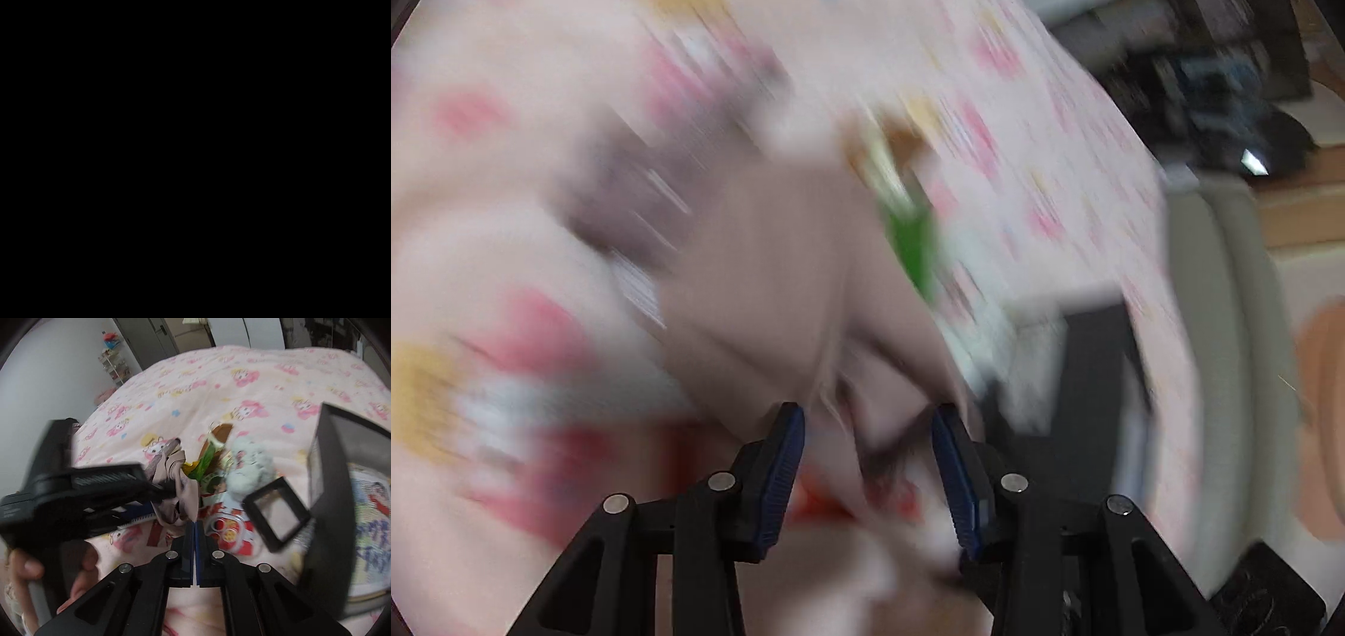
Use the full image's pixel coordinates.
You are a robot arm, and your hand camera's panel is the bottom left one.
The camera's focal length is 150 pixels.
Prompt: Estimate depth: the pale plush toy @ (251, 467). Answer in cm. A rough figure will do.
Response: 18 cm

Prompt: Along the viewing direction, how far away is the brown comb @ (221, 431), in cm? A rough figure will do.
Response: 28 cm

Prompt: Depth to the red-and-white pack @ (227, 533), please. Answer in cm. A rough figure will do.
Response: 17 cm

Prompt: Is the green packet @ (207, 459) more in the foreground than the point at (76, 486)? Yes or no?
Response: no

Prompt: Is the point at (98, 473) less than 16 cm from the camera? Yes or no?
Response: yes

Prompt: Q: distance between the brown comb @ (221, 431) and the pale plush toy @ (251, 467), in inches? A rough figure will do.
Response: 5 in

